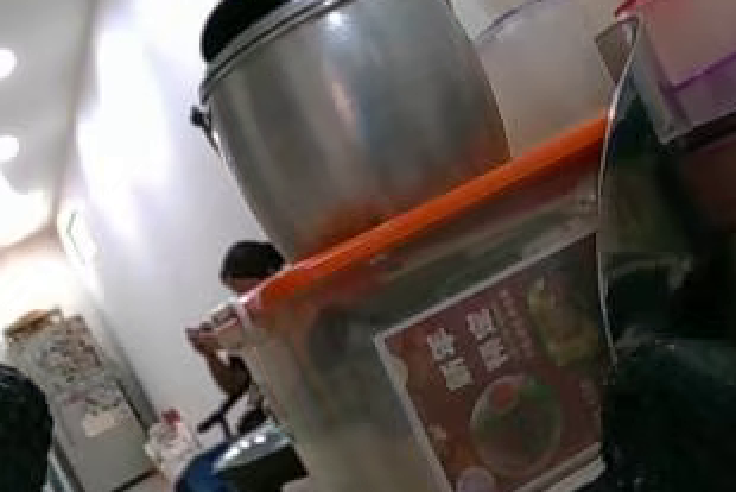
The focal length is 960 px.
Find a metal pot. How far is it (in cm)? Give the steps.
Position in the image: (352, 96)
Endpoints: (230, 166), (470, 45)
Apparent span = √((470 − 230)² + (166 − 45)²) = 269 px
Actual span ≈ 29.7 cm
Distance = focal length × actual span ÷ apparent span = 960 × 29.7 ÷ 269 = 106.0 cm
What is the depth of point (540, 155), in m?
0.955
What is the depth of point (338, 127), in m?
1.006
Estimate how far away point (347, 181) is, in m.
1.013
